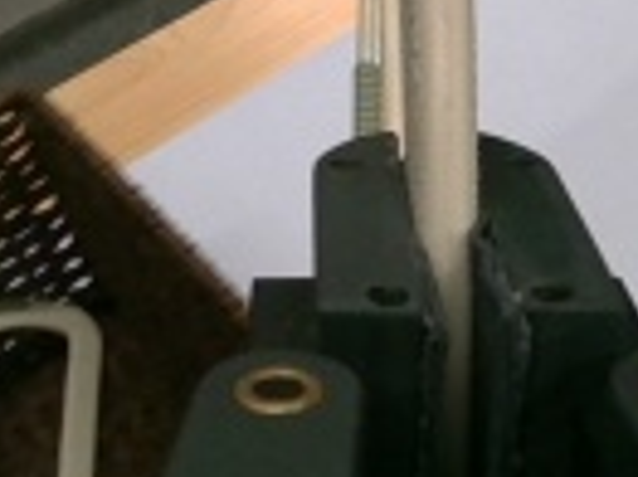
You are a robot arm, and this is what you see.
**Which is closer to where the photo was taken from, the point at <620, 236> or the point at <523, 445>?**
The point at <523, 445>

**What's the z-distance of the point at <465, 372> from the camera? A rough figure will do.**
9 cm

**Of the point at <148, 260> and the point at <611, 80>, is the latter farther from the camera?**
Yes

**In this image, is the point at <236, 435> over 9.7 cm away from the camera?**
No

